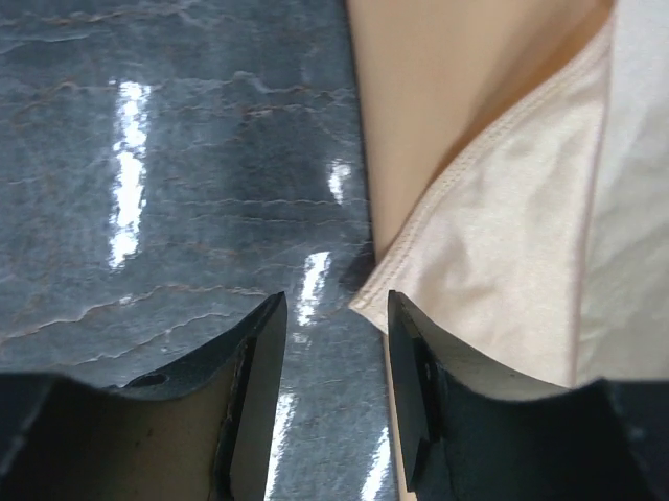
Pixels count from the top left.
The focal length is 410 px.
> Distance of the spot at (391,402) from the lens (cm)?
21.7
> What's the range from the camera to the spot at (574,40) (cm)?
16.0
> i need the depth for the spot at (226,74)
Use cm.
13.8
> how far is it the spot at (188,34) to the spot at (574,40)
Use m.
0.145
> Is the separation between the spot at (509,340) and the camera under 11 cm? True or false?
false
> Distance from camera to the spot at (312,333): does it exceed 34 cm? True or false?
false
